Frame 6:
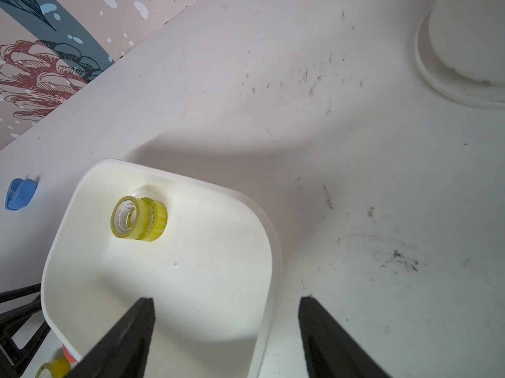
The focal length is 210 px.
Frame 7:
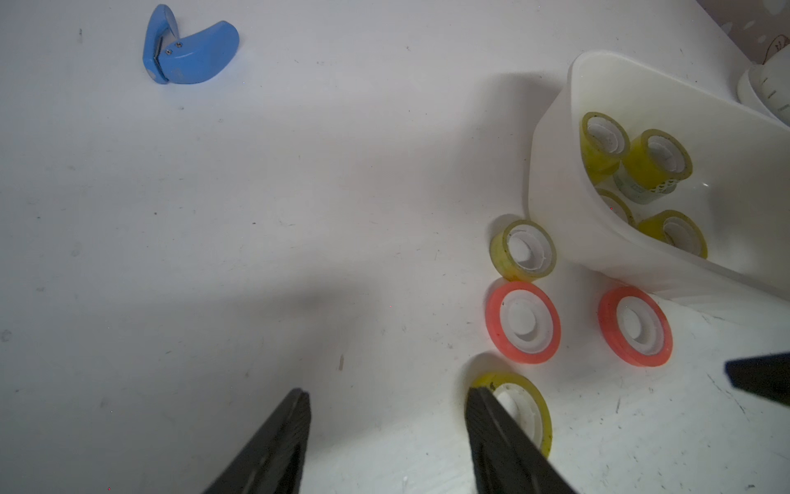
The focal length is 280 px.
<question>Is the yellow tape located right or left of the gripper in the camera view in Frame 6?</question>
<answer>left</answer>
